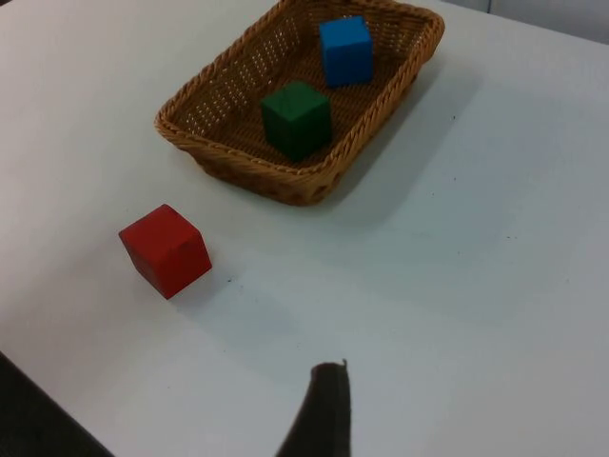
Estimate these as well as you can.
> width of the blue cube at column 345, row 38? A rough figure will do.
Measured across, the blue cube at column 345, row 38 comes to 5 centimetres.
